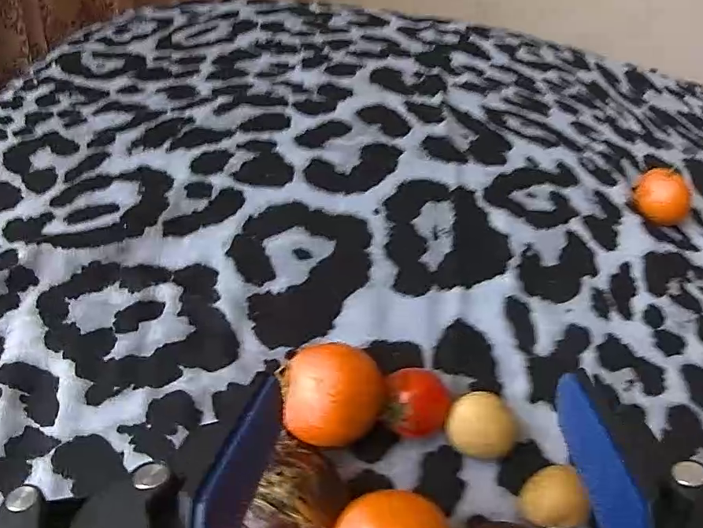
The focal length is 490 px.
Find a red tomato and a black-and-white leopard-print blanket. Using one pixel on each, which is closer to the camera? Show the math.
Red tomato: at (418, 401), depth ≈ 17.2 cm
Black-and-white leopard-print blanket: at (284, 172), depth ≈ 25.7 cm
Depths: 17.2 < 25.7
Closer: red tomato
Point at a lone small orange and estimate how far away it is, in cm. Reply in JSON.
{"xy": [662, 196], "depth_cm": 27.9}
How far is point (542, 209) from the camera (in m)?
0.276
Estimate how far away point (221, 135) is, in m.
0.270
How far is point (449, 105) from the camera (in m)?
0.340
